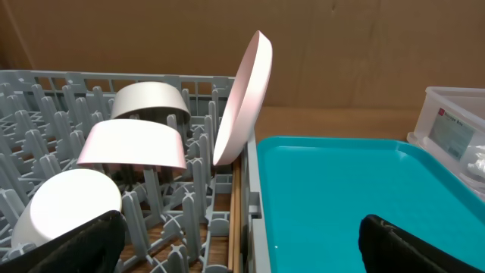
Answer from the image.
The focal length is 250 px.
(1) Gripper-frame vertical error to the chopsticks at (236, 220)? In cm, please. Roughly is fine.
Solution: down by 12
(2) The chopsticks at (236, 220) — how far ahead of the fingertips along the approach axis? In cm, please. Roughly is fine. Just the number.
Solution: 12
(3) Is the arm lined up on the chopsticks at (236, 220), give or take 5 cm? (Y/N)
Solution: N
